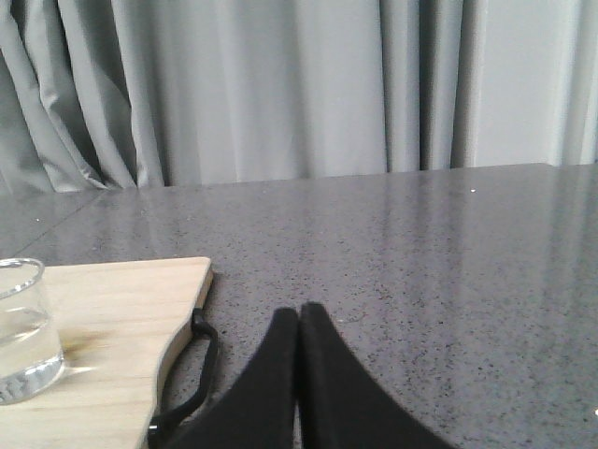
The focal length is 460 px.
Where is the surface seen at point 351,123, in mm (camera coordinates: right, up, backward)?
(73, 136, -679)

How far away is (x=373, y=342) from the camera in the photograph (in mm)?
293

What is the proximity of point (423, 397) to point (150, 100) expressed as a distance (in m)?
0.572

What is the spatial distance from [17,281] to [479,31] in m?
0.632

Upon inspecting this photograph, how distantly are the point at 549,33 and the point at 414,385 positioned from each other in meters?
0.588

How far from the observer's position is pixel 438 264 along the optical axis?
39.4cm

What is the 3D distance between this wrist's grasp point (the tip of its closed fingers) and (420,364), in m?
0.177

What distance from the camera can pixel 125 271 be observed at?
37.4cm

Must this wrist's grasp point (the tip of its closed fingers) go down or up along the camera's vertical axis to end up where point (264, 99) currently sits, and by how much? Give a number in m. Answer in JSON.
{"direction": "up", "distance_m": 0.198}

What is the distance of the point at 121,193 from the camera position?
2.211 feet

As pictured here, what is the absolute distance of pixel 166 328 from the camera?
0.289 metres

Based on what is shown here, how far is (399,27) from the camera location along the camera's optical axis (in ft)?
2.081

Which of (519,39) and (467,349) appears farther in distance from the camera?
(519,39)

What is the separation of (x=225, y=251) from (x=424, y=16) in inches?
17.80

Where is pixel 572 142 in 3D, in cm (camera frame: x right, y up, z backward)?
(39.8, 10.6, -68.1)

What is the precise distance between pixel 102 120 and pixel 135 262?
0.342 meters

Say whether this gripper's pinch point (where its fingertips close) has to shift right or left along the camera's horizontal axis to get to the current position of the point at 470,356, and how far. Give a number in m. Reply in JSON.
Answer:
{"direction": "right", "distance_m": 0.099}

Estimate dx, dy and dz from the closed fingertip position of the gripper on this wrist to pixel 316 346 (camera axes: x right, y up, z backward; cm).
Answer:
(0.2, 0.6, 2.6)

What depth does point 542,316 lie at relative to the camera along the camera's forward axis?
0.310 meters

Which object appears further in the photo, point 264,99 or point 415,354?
point 264,99

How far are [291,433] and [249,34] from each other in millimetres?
633

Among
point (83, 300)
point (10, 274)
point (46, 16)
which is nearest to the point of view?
point (10, 274)

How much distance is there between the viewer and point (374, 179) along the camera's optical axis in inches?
26.62

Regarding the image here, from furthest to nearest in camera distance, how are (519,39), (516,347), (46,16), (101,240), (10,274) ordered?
(519,39) → (46,16) → (101,240) → (516,347) → (10,274)

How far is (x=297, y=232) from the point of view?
0.488 metres

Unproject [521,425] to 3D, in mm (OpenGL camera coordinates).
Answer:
(106, -102, -224)
